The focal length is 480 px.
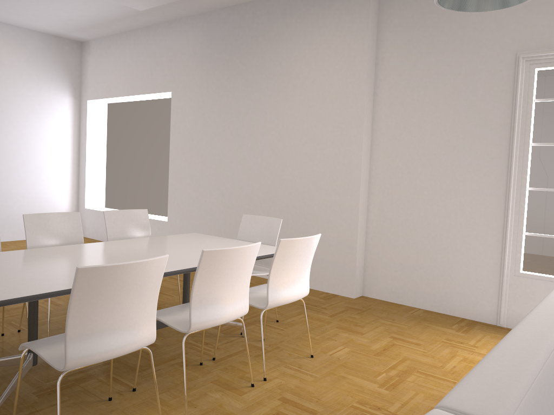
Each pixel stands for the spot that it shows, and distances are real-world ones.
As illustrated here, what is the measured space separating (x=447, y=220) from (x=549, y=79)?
1558 millimetres

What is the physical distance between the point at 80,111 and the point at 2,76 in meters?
1.38

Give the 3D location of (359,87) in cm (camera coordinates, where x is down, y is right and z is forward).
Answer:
(-119, 89, 516)

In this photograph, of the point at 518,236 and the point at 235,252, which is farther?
the point at 518,236

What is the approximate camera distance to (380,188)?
17.1ft

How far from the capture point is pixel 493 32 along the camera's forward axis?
4484 mm

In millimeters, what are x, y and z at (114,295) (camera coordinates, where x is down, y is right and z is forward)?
(440, -730, 2154)

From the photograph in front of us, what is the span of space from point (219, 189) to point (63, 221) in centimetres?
269

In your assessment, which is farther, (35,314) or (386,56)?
(386,56)

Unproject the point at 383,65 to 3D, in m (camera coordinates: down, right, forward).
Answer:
(-1.43, 1.15, 5.18)

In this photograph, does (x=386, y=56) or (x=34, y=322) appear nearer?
(x=34, y=322)

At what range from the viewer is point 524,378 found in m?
1.25

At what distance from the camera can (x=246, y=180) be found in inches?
244

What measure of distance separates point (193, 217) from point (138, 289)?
4.62 meters

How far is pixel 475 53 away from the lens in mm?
4588

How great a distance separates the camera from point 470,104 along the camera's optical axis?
4.62 m

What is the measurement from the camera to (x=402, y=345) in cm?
386

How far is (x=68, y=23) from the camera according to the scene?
24.5ft

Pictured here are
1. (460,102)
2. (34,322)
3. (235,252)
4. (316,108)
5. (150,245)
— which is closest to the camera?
(235,252)

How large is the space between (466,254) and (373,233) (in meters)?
1.01

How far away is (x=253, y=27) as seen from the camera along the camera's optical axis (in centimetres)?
608

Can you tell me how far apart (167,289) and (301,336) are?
1.90m

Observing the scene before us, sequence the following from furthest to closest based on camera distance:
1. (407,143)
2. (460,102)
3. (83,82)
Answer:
(83,82)
(407,143)
(460,102)
